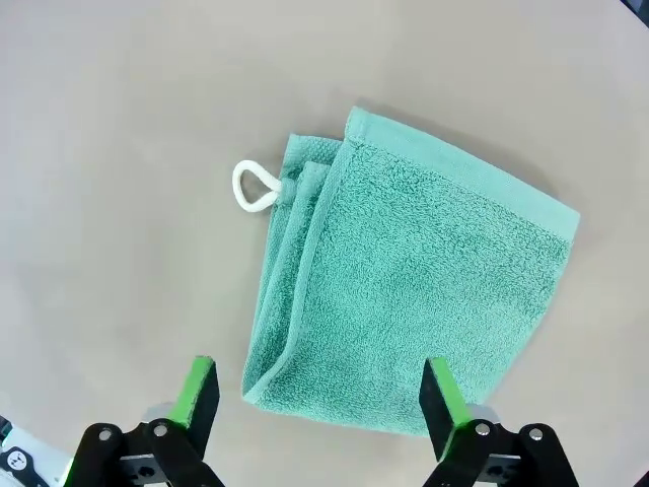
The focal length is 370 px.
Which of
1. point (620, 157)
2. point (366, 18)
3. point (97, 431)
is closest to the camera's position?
point (97, 431)

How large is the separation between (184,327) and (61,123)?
16.3 cm

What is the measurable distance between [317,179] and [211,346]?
14.0 centimetres

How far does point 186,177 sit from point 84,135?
78mm

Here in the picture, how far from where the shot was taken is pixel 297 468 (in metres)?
0.292

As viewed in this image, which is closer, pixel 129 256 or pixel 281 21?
pixel 281 21

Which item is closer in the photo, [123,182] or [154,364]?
[123,182]

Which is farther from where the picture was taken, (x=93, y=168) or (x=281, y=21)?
(x=93, y=168)

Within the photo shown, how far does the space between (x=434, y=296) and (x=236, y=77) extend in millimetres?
164

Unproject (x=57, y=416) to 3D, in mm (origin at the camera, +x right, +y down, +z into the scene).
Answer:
(-287, 176, 288)

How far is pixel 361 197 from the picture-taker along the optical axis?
0.183 metres

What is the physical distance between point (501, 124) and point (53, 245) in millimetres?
307

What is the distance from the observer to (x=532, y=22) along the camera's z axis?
15.9 cm

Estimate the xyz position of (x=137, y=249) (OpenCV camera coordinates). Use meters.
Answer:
(-0.121, -0.002, 0.216)

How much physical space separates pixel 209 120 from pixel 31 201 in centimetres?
15.4

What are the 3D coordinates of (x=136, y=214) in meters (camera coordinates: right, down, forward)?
(-0.118, -0.023, 0.207)

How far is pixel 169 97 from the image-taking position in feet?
0.594

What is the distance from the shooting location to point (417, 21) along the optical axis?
0.164 meters

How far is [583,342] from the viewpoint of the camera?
0.240 metres

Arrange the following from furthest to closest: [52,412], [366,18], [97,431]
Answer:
[52,412], [366,18], [97,431]

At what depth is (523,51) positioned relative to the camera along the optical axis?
0.166 metres

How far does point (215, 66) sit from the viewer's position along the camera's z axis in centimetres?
17.5

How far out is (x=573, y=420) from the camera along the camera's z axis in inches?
10.91
